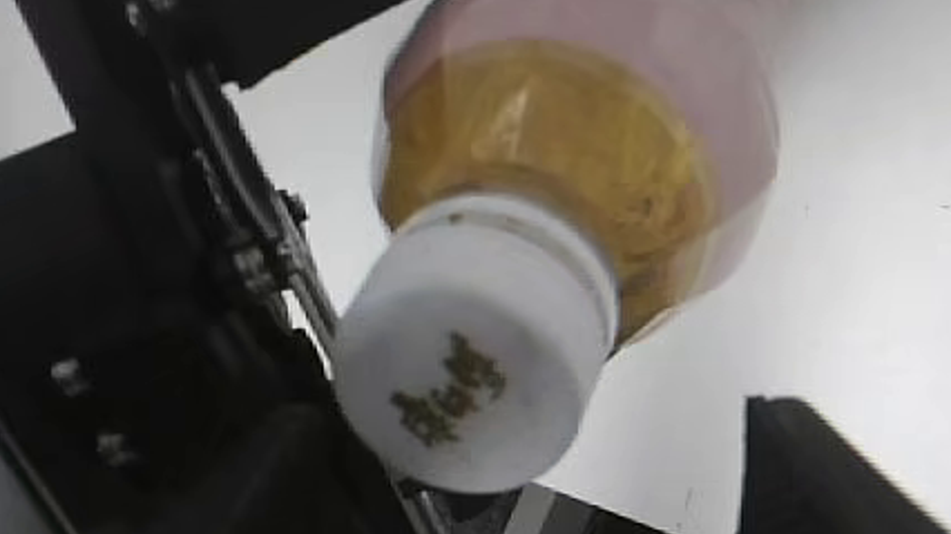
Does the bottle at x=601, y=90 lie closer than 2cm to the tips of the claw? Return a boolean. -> false
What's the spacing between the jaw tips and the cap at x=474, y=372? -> 1.6cm away.
